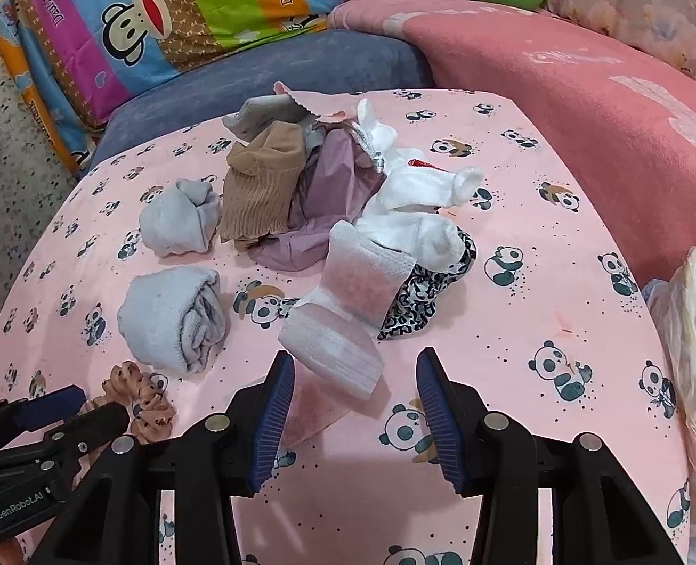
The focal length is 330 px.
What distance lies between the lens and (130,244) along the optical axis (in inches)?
9.85

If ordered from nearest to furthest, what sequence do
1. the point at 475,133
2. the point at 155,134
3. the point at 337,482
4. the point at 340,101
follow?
the point at 337,482
the point at 340,101
the point at 475,133
the point at 155,134

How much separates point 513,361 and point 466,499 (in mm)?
71

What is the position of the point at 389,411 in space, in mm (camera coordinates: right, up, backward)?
(19, -60, -144)

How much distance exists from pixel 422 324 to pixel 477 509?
0.305 feet

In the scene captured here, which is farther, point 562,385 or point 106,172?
point 106,172

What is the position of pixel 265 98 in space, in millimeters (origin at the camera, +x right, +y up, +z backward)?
(-51, 112, -175)

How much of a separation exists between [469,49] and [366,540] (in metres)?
0.60

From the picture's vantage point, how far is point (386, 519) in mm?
114

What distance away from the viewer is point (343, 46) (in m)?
0.58

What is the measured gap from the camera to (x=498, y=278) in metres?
0.18

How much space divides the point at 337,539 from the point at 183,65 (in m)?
0.99

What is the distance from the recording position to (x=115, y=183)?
0.35m

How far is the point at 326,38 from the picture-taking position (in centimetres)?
66.8

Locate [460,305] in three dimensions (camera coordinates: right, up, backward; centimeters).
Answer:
(6.0, -1.3, -17.1)

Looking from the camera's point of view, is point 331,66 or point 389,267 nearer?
point 389,267

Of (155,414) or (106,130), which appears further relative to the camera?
(106,130)

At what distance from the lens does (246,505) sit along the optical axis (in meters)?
0.12

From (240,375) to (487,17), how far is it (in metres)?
0.79

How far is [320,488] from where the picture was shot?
4.96 inches

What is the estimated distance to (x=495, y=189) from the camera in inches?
8.78

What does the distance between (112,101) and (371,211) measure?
0.91 metres

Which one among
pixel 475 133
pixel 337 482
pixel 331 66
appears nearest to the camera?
pixel 337 482
